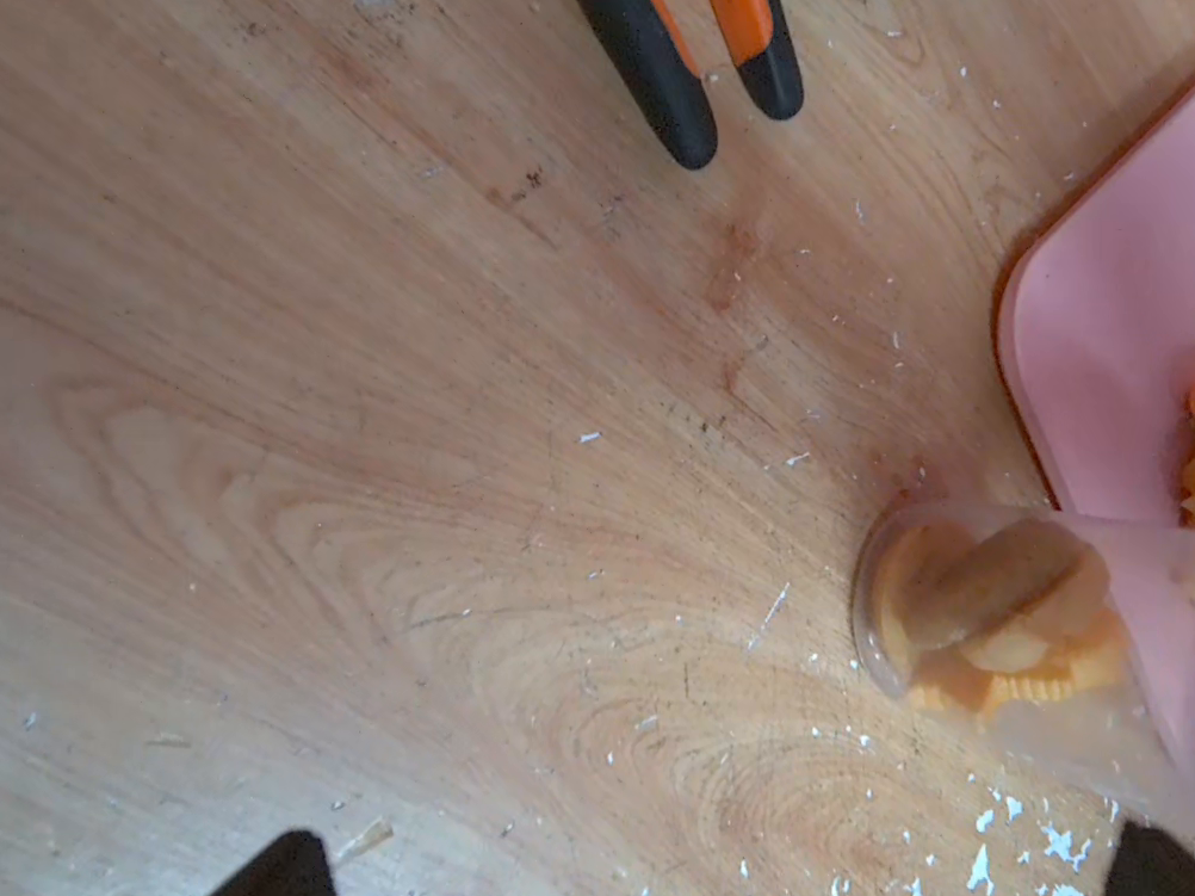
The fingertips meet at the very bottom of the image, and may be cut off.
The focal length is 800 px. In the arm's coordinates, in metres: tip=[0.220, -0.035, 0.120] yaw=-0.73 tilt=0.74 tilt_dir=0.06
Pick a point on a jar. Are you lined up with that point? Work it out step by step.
Jar: at (1164, 669)
Going straight down, the gripper lands at: (460, 664)
Offset right in the image: about 0.128 m
Offset up in the image: about 0.001 m
Image right, in the arm's axes = (cos(yaw), sin(yaw)) = (cos(-0.73), sin(-0.73)) = (0.745, -0.667)
Image up, in the arm's axes = (-sin(yaw), cos(yaw)) = (0.667, 0.745)
Move = offset right * image right + offset up * image up = 0.128 * (0.745, -0.667) + 0.001 * (0.667, 0.745) = (0.096, -0.085) m
New position = tip + move = (0.220, -0.035) + (0.096, -0.085) = (0.316, -0.120) m
Length of the move = sqrt(0.096^2 + (-0.085)^2) = 0.128 m
Lined up (within 0.02 m)? 0.128 >= 0.02, so no
